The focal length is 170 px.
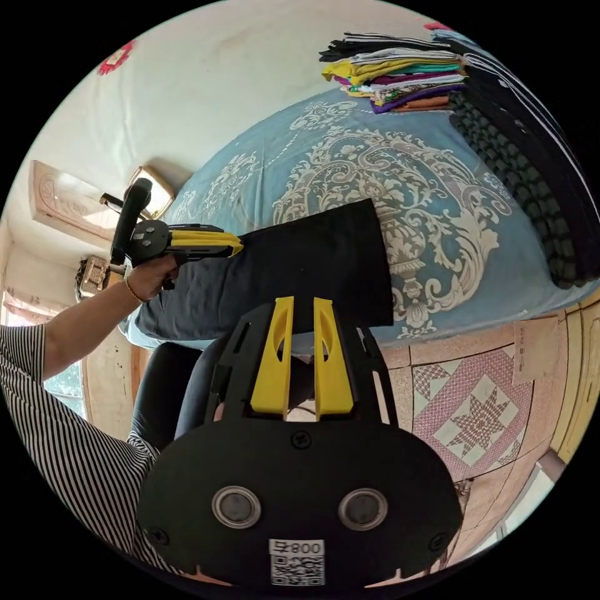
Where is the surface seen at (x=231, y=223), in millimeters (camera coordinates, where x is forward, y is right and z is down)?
(462, -208, -245)

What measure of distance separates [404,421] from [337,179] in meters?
1.052

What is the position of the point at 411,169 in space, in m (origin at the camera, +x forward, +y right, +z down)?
(0.234, 0.211, -0.263)

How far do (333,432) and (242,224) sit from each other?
495 millimetres

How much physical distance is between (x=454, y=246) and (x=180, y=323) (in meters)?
0.670

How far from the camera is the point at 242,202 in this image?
18.28 inches

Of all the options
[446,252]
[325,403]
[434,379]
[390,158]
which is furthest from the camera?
[434,379]

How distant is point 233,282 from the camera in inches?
14.74

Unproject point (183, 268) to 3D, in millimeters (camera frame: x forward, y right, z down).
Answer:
(545, -431, -138)

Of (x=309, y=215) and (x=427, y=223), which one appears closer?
(x=427, y=223)

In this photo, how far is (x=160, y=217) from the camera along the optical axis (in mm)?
1036

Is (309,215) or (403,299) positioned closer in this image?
(403,299)

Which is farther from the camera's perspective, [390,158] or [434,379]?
[434,379]

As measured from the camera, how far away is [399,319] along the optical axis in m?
0.228

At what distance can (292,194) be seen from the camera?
0.366 metres

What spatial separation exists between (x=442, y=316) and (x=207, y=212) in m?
0.798

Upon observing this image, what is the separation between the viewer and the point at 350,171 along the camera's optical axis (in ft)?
0.985

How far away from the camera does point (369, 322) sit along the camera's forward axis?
0.753 ft

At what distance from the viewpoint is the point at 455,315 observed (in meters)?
0.198

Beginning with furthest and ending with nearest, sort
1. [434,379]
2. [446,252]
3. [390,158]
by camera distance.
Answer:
1. [434,379]
2. [390,158]
3. [446,252]

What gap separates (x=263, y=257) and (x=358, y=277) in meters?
0.199

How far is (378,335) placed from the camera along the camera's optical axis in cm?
26.1

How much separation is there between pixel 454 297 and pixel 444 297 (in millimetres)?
15
